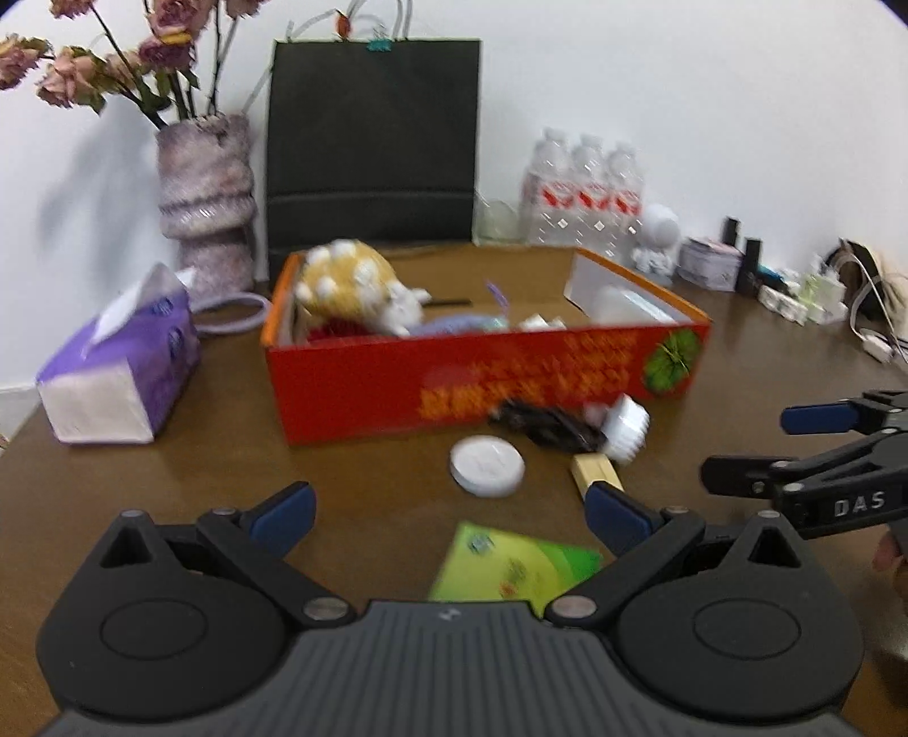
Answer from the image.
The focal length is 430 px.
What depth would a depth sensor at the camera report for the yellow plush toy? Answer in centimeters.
28.4 centimetres.
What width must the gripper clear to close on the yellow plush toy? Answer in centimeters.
5.4 centimetres.
